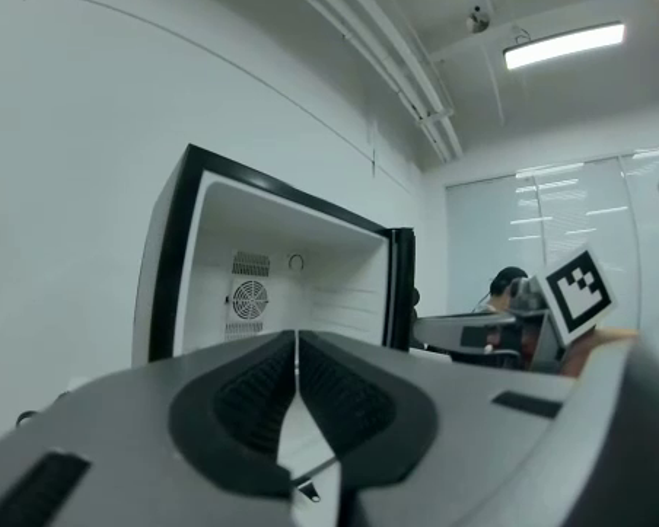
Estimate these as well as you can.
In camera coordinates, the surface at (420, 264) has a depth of 101.7 inches.
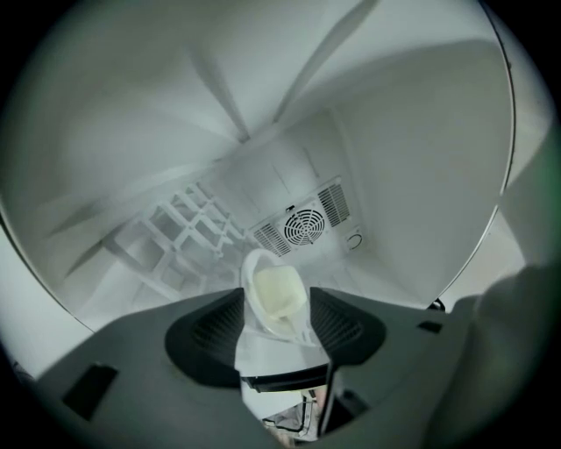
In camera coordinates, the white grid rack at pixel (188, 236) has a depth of 3.9 inches.
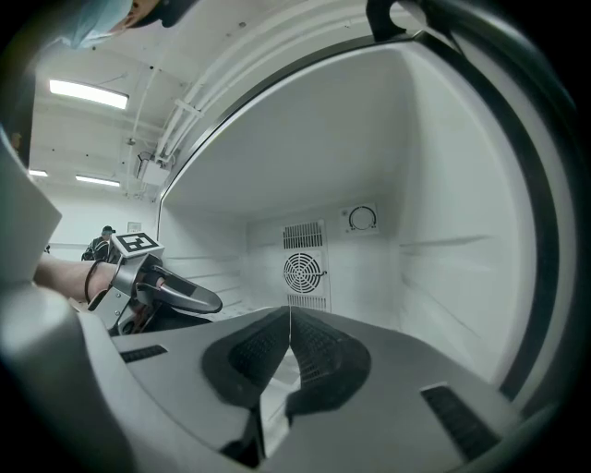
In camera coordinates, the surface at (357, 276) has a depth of 8.6 inches.
